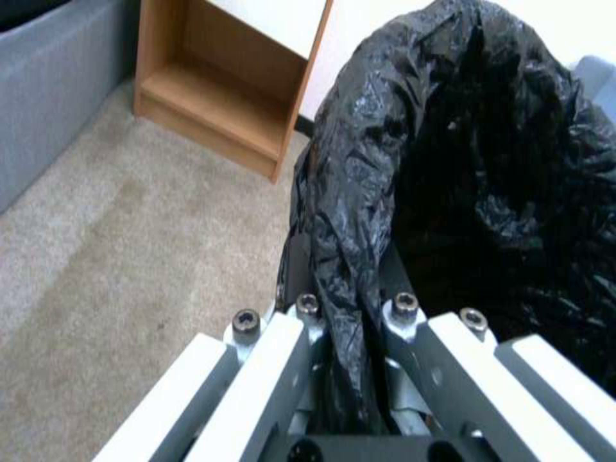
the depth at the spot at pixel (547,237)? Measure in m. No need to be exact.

0.21

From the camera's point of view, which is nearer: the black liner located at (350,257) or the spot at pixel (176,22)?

black liner located at (350,257)

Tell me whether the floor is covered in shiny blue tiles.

No, the floor is covered in beige carpet.

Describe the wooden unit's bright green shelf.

The shelf is brown, not green.

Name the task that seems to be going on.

Handling a trash bin's bag

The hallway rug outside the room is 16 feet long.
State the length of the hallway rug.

The hallway rug is 16 feet long.

